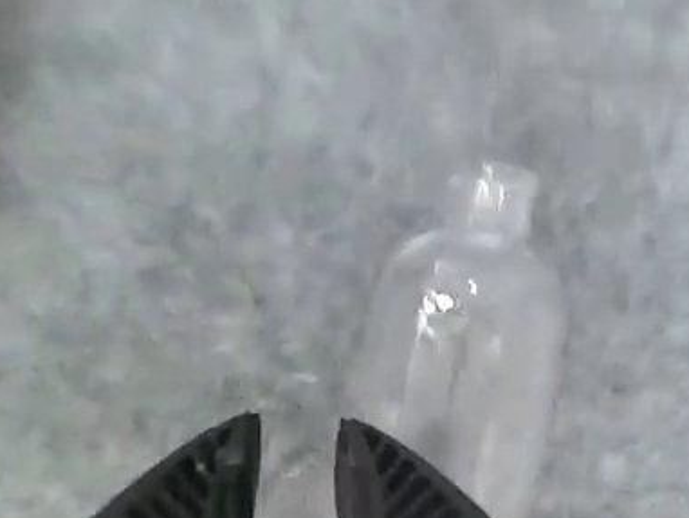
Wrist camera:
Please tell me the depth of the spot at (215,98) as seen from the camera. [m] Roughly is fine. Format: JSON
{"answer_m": 0.19}
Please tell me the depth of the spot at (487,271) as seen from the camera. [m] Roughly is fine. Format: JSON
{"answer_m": 0.20}
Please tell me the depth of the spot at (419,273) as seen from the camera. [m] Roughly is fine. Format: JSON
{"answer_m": 0.20}
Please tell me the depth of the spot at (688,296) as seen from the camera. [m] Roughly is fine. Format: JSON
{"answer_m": 0.22}
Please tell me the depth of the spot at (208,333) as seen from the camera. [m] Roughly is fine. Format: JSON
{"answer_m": 0.19}
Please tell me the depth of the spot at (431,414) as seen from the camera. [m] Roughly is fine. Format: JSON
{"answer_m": 0.20}
